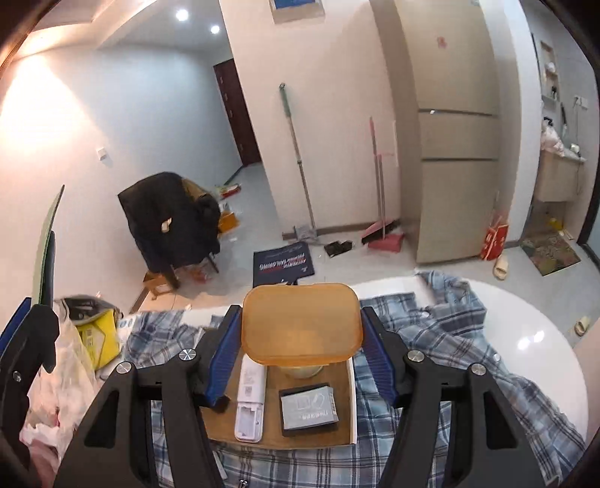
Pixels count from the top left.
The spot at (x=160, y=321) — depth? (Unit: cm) I'd estimate 42.8 cm.
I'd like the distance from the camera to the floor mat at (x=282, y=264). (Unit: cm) Estimated at 165.8 cm.
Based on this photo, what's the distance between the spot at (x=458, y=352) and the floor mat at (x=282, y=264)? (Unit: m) Roughly 1.466 m in a straight line.
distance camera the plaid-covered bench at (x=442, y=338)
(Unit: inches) It's roughly 10.3 in from the lens.
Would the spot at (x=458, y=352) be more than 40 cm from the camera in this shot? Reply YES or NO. NO.
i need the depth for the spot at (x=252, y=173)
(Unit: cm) 372.7 cm or so.
